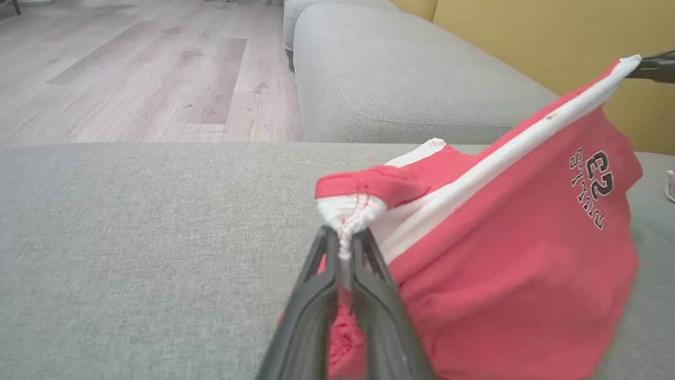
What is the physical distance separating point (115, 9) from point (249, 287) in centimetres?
297.1

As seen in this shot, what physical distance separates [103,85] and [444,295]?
156.9 centimetres

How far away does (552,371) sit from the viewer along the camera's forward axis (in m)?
0.139

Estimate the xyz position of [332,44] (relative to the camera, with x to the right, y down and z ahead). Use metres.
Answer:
(-0.013, -0.370, 0.824)

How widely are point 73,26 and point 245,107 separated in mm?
1493

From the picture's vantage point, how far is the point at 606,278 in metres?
0.178

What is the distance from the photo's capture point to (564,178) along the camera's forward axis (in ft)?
0.632

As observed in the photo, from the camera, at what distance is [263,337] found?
0.161 m

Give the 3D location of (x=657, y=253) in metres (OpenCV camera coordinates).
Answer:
(0.265, 0.052, 0.244)

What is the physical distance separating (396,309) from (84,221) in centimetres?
24.1

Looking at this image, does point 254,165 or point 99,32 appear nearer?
point 254,165

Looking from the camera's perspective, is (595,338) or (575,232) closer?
(595,338)

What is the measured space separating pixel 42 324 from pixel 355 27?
0.976m

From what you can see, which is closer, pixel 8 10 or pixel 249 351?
pixel 249 351

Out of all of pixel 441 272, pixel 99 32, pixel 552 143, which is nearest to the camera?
pixel 441 272

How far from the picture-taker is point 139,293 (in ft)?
0.577

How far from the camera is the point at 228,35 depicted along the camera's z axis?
2078mm

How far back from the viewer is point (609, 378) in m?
0.159

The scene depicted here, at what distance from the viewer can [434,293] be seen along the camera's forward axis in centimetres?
12.7

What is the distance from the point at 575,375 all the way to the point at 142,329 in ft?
0.716

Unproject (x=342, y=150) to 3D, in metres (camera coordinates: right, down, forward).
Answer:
(0.005, -0.043, 0.351)

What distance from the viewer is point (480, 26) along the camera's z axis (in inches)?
43.58

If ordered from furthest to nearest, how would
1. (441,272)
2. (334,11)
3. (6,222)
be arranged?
(334,11) → (6,222) → (441,272)
